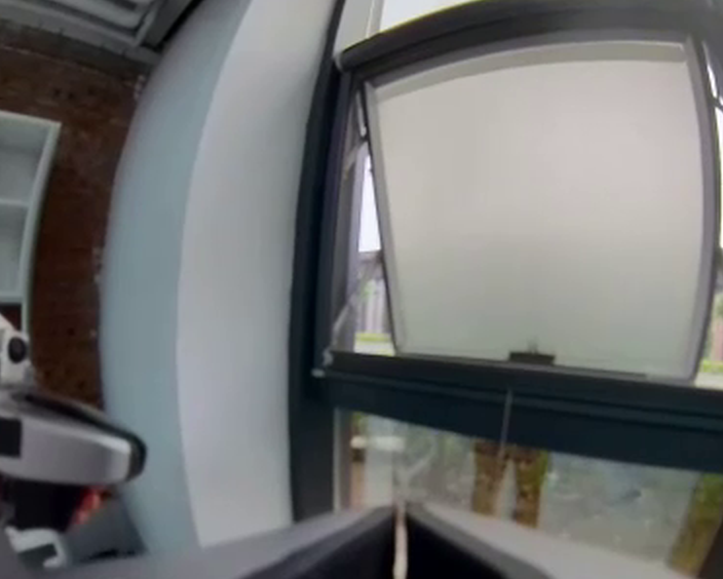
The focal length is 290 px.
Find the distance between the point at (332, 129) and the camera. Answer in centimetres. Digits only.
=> 71.6
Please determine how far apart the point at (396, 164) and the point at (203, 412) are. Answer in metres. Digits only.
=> 0.756
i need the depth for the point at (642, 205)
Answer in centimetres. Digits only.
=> 48.0
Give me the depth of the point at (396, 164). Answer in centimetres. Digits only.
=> 81.4
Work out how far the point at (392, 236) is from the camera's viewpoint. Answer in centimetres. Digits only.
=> 85.1
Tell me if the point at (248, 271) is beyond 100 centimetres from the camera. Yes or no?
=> No
